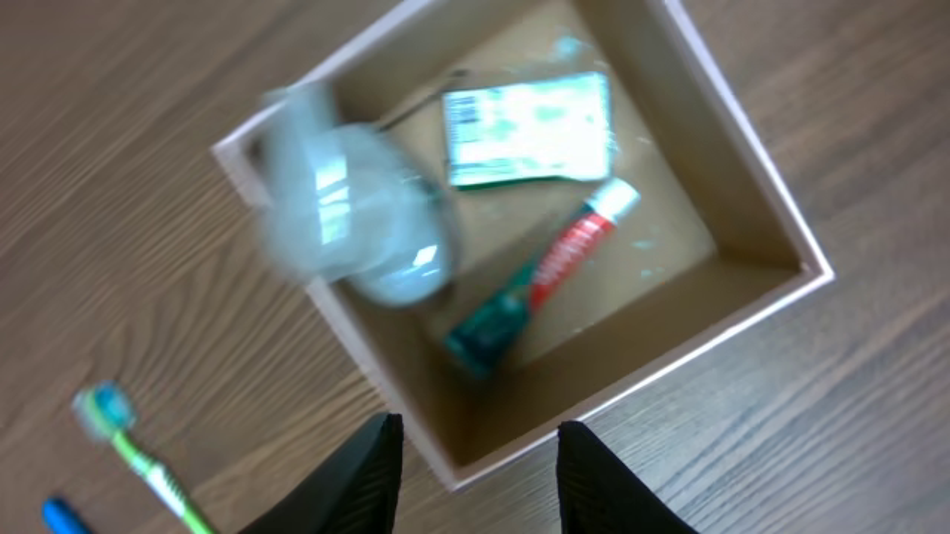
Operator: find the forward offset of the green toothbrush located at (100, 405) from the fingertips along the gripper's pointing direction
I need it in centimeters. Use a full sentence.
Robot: For the fingertips to be even with the green toothbrush located at (100, 405), the arm must advance 19.0cm.
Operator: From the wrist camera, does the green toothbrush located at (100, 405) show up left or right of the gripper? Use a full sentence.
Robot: The side of the gripper that the green toothbrush located at (100, 405) is on is the left.
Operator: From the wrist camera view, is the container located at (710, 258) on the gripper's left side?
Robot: no
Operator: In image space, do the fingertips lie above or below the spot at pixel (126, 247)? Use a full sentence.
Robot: The fingertips appear below the spot at pixel (126, 247) in the frame.
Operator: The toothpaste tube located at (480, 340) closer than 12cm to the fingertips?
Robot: no
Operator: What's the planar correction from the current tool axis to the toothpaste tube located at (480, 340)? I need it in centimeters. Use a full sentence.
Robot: Aligning the claw with the toothpaste tube located at (480, 340) in the gripper's own frame takes 0.3cm to the right and 9.9cm down.
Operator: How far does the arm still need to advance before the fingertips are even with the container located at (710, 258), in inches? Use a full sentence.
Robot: Looking down the gripper's axis, the fingertips are behind the container located at (710, 258) by 7.6in.
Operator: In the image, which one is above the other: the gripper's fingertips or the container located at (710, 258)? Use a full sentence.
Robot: In the image, the container located at (710, 258) is above the gripper's fingertips.
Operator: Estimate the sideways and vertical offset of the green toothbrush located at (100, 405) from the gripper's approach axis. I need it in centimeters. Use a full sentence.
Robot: To line the gripper up with the green toothbrush located at (100, 405) in its own frame, it should move 26.7cm to the left and 16.4cm down.
